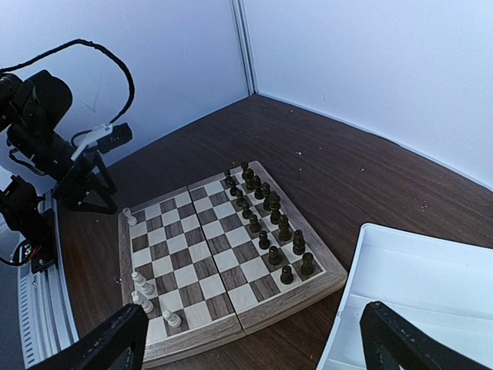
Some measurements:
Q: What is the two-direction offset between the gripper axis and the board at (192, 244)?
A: In the tool frame, pointing the fingers straight at the board at (192, 244) calls for a shift of 8.6 centimetres left and 14.3 centimetres down.
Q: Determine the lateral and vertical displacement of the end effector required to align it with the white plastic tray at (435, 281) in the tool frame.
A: The alignment correction needed for the white plastic tray at (435, 281) in the gripper's frame is 24.7 centimetres right and 14.4 centimetres down.
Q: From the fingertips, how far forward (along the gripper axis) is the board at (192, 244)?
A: The along-axis distance from the fingertips to the board at (192, 244) works out to 23.9 centimetres.
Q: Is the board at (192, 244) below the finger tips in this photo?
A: No.
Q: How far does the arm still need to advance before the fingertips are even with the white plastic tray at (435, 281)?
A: Measured along the approach axis, the fingertips are short of the white plastic tray at (435, 281) by 13.5 centimetres.
